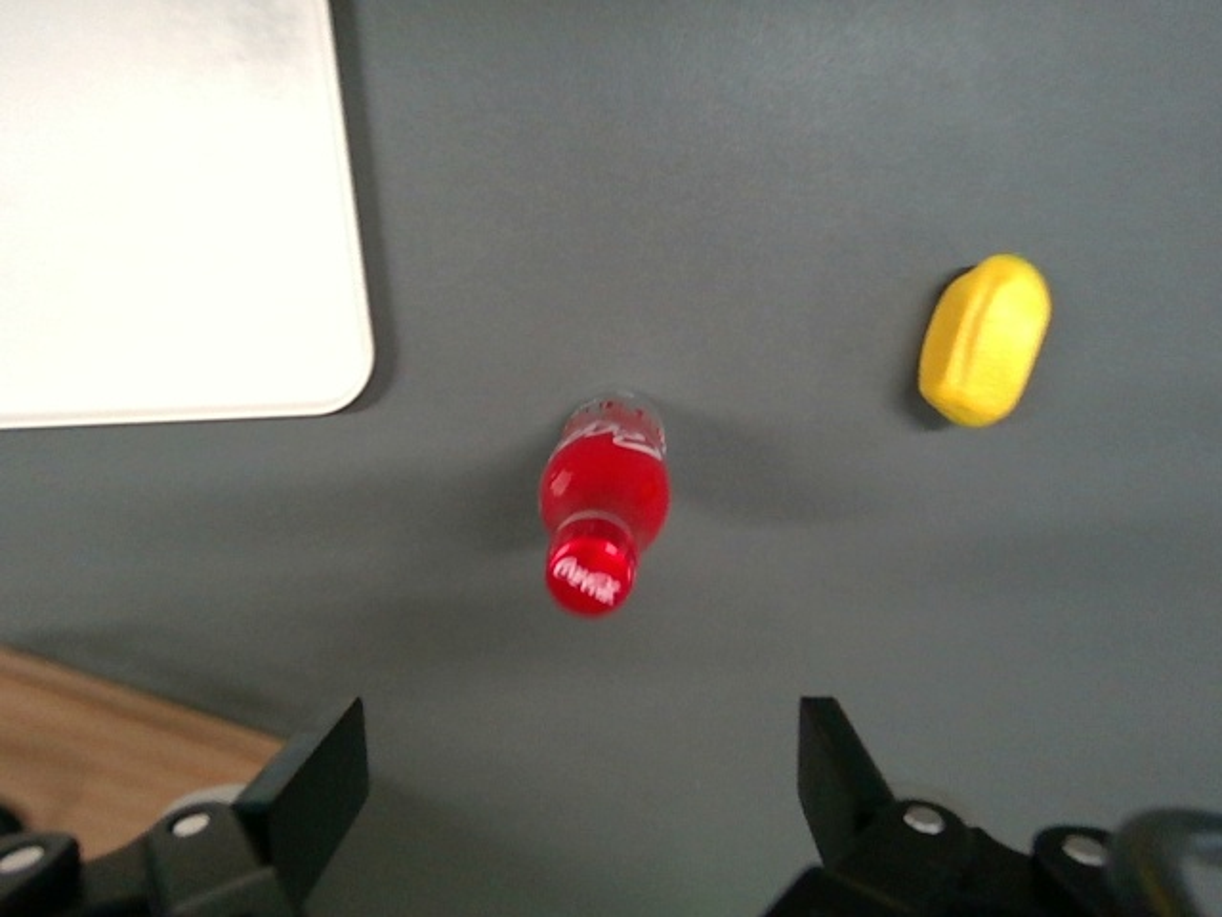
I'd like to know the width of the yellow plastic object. 51 mm.
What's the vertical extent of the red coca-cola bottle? 183 mm.
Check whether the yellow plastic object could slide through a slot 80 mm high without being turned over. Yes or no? Yes.
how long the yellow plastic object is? 82 mm.
